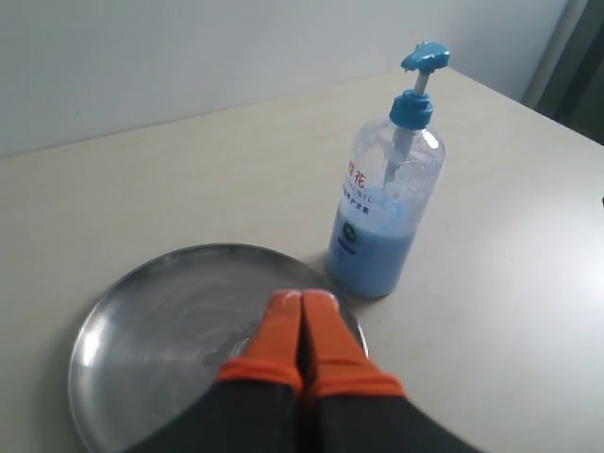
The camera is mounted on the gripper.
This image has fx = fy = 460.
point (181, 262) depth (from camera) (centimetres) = 48.7
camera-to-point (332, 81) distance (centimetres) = 88.6
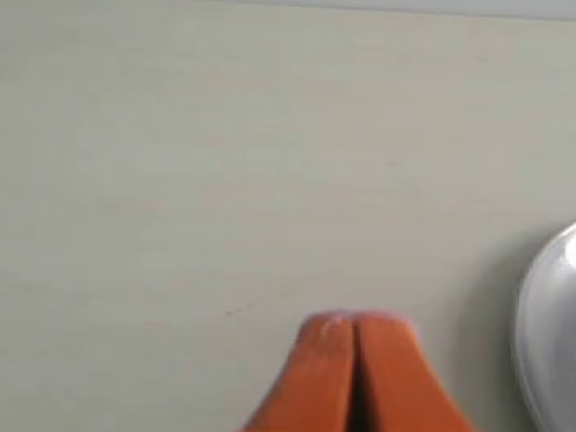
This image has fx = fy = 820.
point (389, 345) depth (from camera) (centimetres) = 10.7
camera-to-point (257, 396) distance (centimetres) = 33.9
